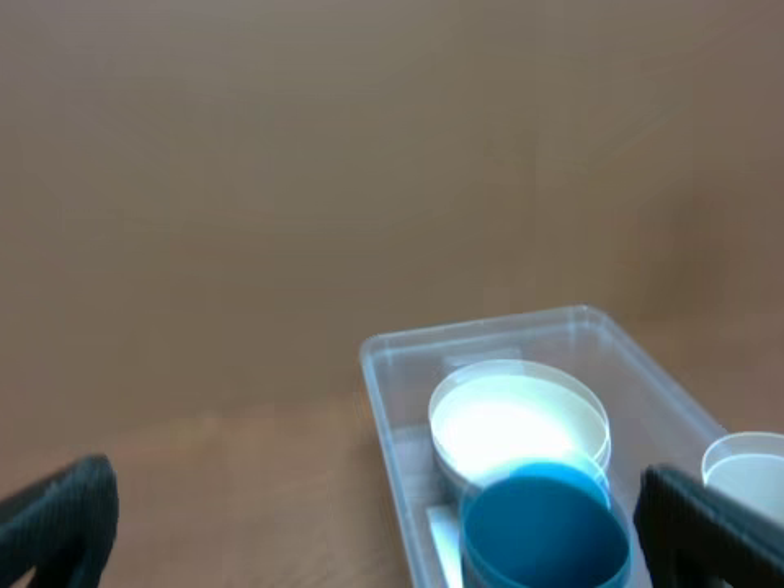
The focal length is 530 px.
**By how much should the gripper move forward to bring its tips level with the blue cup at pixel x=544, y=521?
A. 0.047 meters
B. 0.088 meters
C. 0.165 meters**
C. 0.165 meters

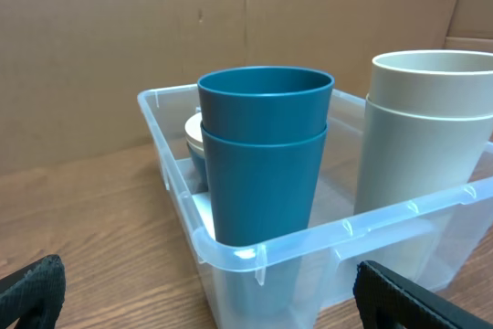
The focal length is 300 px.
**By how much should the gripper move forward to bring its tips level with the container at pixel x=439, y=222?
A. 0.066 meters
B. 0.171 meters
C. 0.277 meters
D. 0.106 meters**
D. 0.106 meters

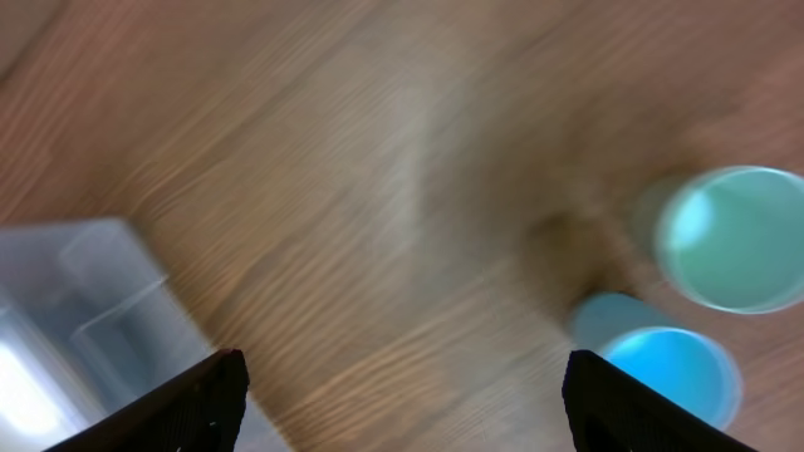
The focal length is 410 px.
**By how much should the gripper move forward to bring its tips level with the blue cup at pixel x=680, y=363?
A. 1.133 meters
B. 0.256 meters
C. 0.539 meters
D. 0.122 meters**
D. 0.122 meters

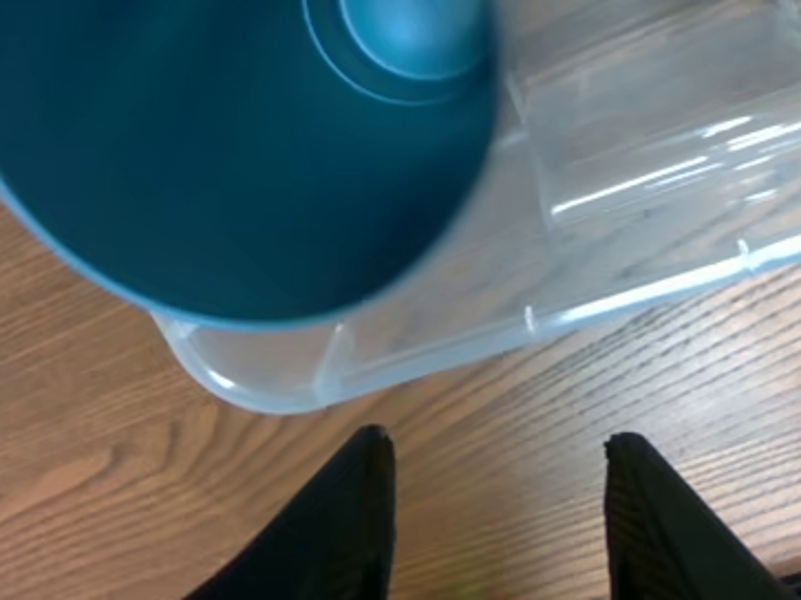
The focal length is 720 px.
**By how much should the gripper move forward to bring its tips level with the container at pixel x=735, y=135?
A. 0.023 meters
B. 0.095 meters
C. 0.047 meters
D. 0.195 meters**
D. 0.195 meters

